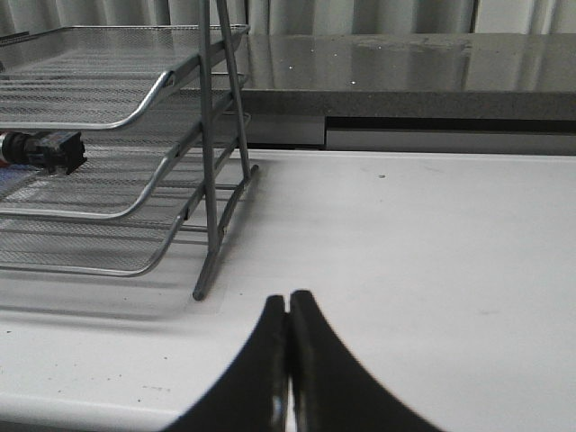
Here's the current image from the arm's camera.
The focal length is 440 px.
1. At what distance from the camera does the spot at pixel (320, 298) appear?
38.7 centimetres
2. depth of the spot at pixel (444, 125)
66.2 centimetres
3. Could you figure out which of the spot at pixel (284, 312) and the spot at pixel (371, 266) is farther away?
the spot at pixel (371, 266)
4. depth from camera for the spot at pixel (348, 35)
111.4 centimetres
5. What's the spatial distance between the spot at pixel (371, 266) and the spot at pixel (444, 125)?
33.3 centimetres
6. How far into the scene is the spot at pixel (131, 247), counting from the camera?
45.0 centimetres
7. I'd like the distance from the camera to the spot at pixel (93, 248).
44.8 centimetres
